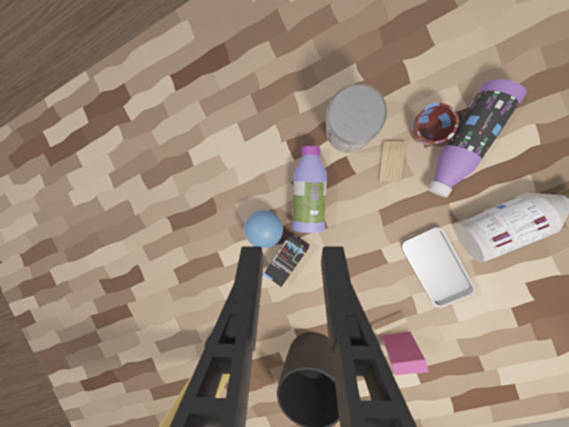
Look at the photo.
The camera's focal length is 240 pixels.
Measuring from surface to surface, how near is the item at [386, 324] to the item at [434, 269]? 2.0 inches
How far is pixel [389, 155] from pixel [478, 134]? 4.5 inches
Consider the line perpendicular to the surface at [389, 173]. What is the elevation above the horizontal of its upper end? 90°
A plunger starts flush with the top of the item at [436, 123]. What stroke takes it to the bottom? 1.5 inches
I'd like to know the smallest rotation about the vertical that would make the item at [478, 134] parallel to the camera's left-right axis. 63°
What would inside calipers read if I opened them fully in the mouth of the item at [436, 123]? 1.9 inches
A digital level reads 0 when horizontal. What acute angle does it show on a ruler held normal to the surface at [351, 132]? 90°
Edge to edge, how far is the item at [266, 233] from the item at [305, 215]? 0.7 inches
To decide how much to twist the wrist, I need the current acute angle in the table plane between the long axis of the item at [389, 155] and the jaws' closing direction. 87°
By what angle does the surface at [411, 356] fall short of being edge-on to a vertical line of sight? 1°
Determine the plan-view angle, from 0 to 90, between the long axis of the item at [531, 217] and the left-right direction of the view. 29°
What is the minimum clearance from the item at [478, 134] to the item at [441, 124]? 0.2 inches
